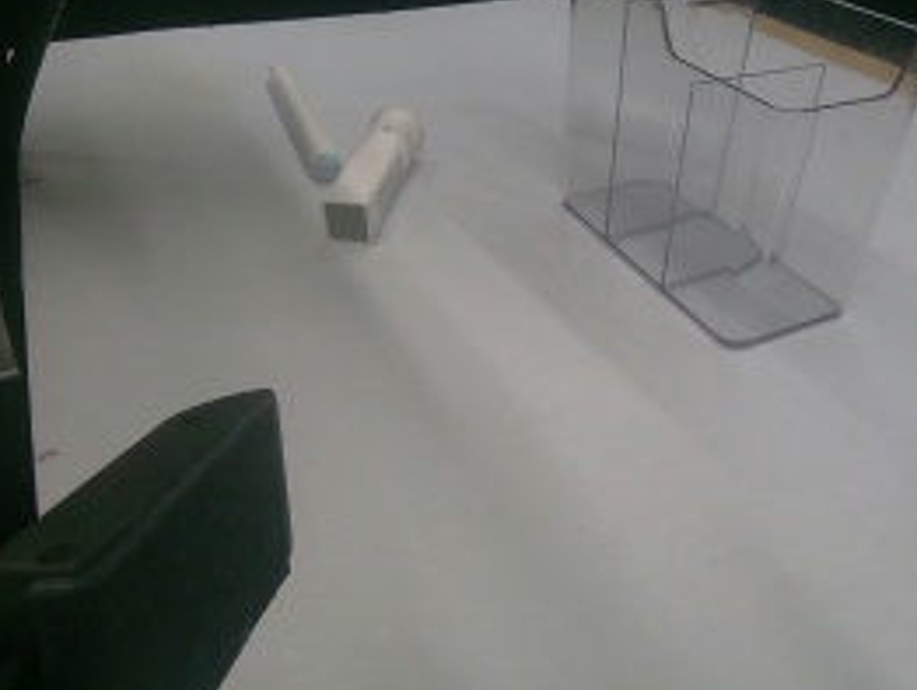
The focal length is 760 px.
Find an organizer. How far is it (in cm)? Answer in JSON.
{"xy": [729, 232], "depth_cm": 25.2}
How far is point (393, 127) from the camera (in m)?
0.356
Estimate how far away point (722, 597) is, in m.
0.193
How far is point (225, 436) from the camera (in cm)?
7.8
